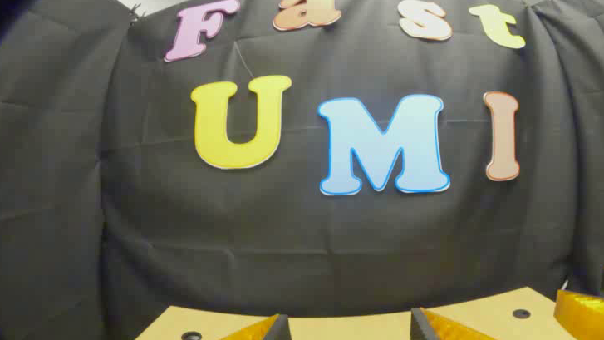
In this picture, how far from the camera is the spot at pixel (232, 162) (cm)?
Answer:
89.0 cm
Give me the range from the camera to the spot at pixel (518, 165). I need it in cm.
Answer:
69.1 cm
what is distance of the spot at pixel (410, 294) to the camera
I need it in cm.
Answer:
73.1 cm
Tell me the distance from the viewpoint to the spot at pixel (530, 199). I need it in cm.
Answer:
68.0 cm
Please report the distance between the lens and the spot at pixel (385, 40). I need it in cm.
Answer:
83.0 cm
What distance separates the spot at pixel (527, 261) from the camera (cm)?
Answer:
65.7 cm
